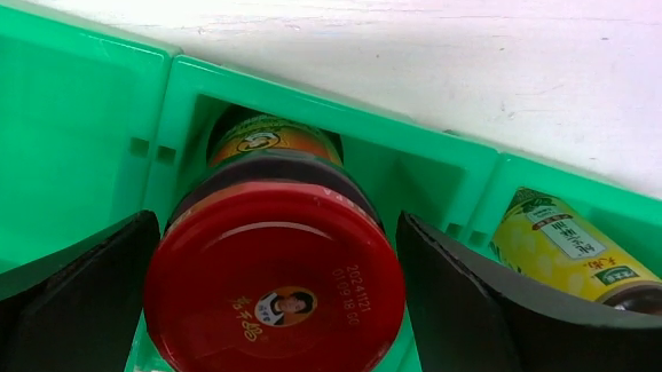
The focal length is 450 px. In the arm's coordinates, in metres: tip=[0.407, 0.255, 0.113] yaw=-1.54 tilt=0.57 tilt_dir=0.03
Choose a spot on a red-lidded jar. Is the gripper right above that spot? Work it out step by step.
Red-lidded jar: at (276, 286)
Where the gripper would land: (276, 223)
Gap right in the picture ≈ 0.002 m
Gap up in the picture ≈ 0.002 m
Picture right, in the arm's axes = (cos(yaw), sin(yaw)) = (cos(-1.54), sin(-1.54)) = (0.031, -1.000)
Picture up, in the arm's axes = (-sin(yaw), cos(yaw)) = (1.000, 0.031)
Move = gap right × picture right + gap up × picture up = 0.002 × (0.031, -1.000) + 0.002 × (1.000, 0.031) = (0.002, -0.002) m
Goal = tip + move = (0.407, 0.255) + (0.002, -0.002) = (0.409, 0.253) m
Length of the move = √(0.002² + (-0.002)²) = 0.003 m
Lined up (within 0.02 m)? 0.003 < 0.02, so yes
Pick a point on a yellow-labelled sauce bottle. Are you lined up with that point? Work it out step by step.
Yellow-labelled sauce bottle: at (543, 240)
Where the gripper would land: (276, 223)
Gap right in the picture ≈ 0.112 m
Gap up in the picture ≈ -0.022 m
Picture right, in the arm's axes = (cos(yaw), sin(yaw)) = (cos(-1.54), sin(-1.54)) = (0.031, -1.000)
Picture up, in the arm's axes = (-sin(yaw), cos(yaw)) = (1.000, 0.031)
Move = gap right × picture right + gap up × picture up = 0.112 × (0.031, -1.000) + (-0.022) × (1.000, 0.031) = (-0.019, -0.113) m
Goal = tip + move = (0.407, 0.255) + (-0.019, -0.113) = (0.388, 0.142) m
Length of the move = √((-0.019)² + (-0.113)²) = 0.115 m
Lined up (within 0.02 m)? 0.115 ≥ 0.02, so no
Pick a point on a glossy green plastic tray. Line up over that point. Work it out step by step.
Glossy green plastic tray: at (70, 126)
Where the gripper would land: (276, 223)
Gap right in the picture ≈ -0.111 m
Gap up in the picture ≈ 0.012 m
Picture right, in the arm's axes = (cos(yaw), sin(yaw)) = (cos(-1.54), sin(-1.54)) = (0.031, -1.000)
Picture up, in the arm's axes = (-sin(yaw), cos(yaw)) = (1.000, 0.031)
Move = gap right × picture right + gap up × picture up = -0.111 × (0.031, -1.000) + 0.012 × (1.000, 0.031) = (0.009, 0.111) m
Goal = tip + move = (0.407, 0.255) + (0.009, 0.111) = (0.416, 0.366) m
Length of the move = √(0.009² + 0.111²) = 0.111 m
Lined up to begin with (within 0.02 m)? 0.111 ≥ 0.02, so no
